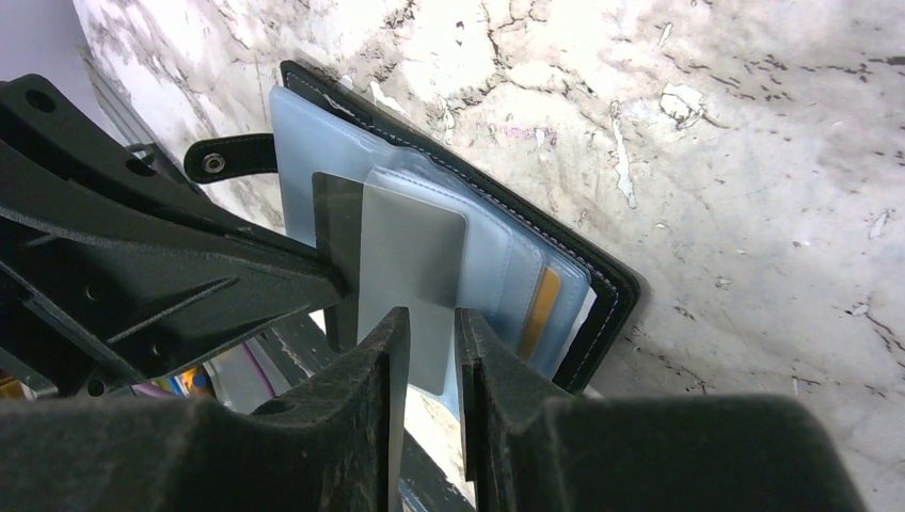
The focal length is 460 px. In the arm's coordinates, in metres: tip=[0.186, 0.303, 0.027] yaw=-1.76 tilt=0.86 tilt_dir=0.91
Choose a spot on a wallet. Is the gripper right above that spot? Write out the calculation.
Wallet: at (554, 293)
Going straight down, the gripper lands at: (446, 309)
Error right in the image ≈ 0.037 m
Error up in the image ≈ 0.021 m
Image right, in the arm's axes = (cos(yaw), sin(yaw)) = (cos(-1.76), sin(-1.76)) = (-0.188, -0.982)
Image up, in the arm's axes = (-sin(yaw), cos(yaw)) = (0.982, -0.188)
Move = error right × image right + error up × image up = 0.037 × (-0.188, -0.982) + 0.021 × (0.982, -0.188) = (0.014, -0.040) m
Goal = tip + move = (0.186, 0.303) + (0.014, -0.040) = (0.200, 0.263) m
Length of the move = √(0.014² + (-0.040)²) = 0.042 m
Lined up (within 0.02 m)? 0.042 ≥ 0.02, so no
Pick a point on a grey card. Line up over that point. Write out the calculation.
Grey card: at (413, 232)
Going straight down, the gripper lands at: (446, 309)
Error right in the image ≈ -0.012 m
Error up in the image ≈ 0.025 m
Image right, in the arm's axes = (cos(yaw), sin(yaw)) = (cos(-1.76), sin(-1.76)) = (-0.188, -0.982)
Image up, in the arm's axes = (-sin(yaw), cos(yaw)) = (0.982, -0.188)
Move = error right × image right + error up × image up = -0.012 × (-0.188, -0.982) + 0.025 × (0.982, -0.188) = (0.027, 0.007) m
Goal = tip + move = (0.186, 0.303) + (0.027, 0.007) = (0.213, 0.310) m
Length of the move = √(0.027² + 0.007²) = 0.028 m
Lined up to begin with (within 0.02 m)? 0.028 ≥ 0.02, so no
